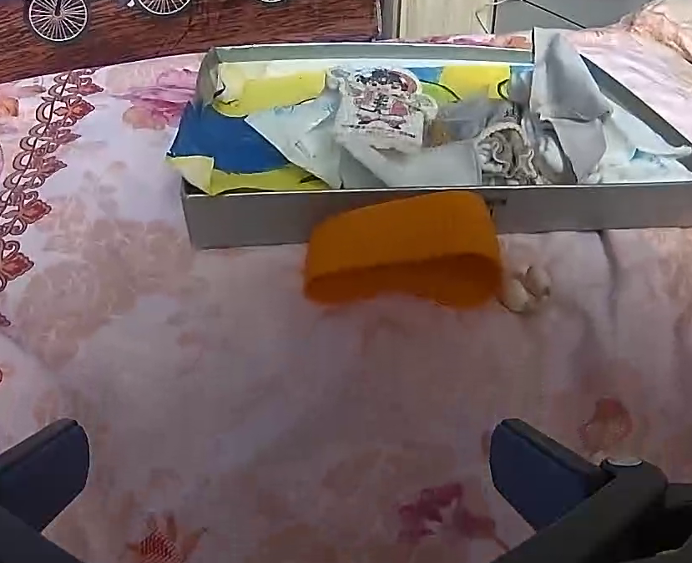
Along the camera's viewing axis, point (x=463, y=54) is 56.4 cm out.
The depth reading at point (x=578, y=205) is 35.7 cm.
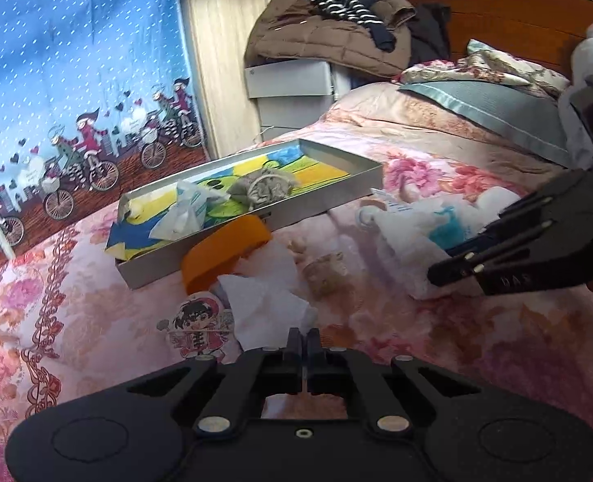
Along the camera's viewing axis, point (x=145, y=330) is 23.9 cm out.
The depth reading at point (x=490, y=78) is 59.8 cm.
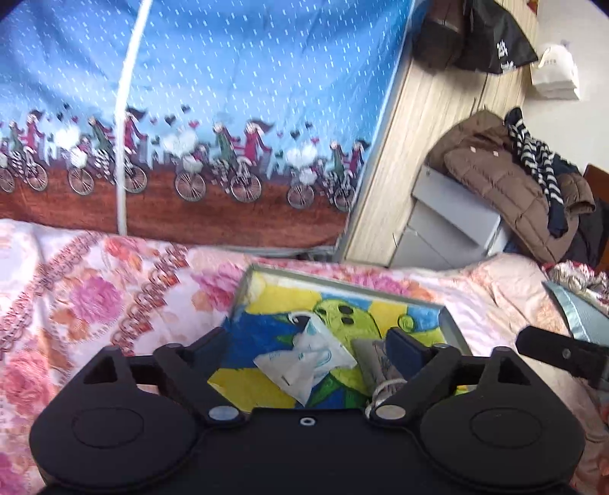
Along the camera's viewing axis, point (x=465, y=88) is 96.5 cm out.
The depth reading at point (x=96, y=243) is 39.3 cm.
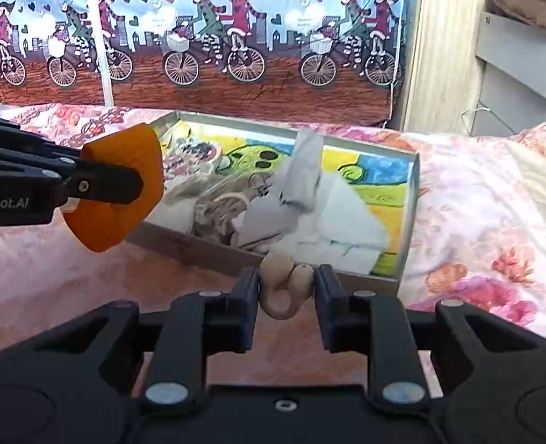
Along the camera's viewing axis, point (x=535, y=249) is 35.5 cm out.
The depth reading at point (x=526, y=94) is 70.2 cm.
